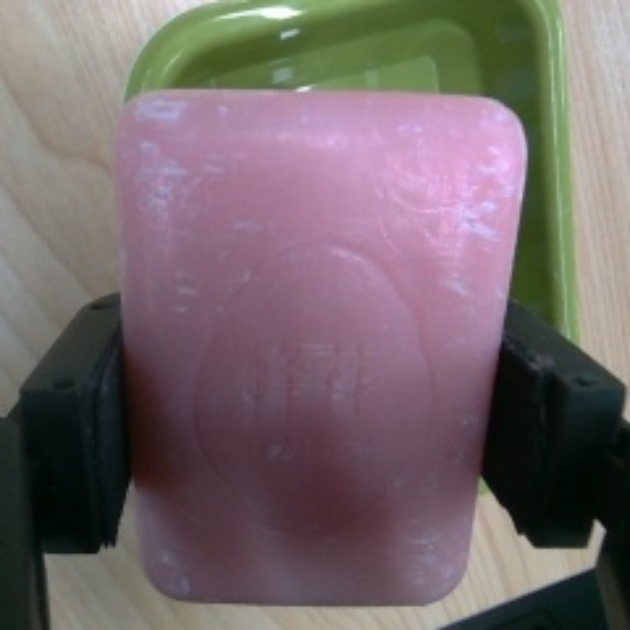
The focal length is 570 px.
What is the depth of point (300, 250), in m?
0.072
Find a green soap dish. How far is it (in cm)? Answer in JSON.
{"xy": [447, 45], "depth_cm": 13.9}
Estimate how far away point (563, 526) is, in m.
0.076
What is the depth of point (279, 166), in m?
0.070
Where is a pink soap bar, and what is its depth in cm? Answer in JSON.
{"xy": [321, 203], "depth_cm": 7.1}
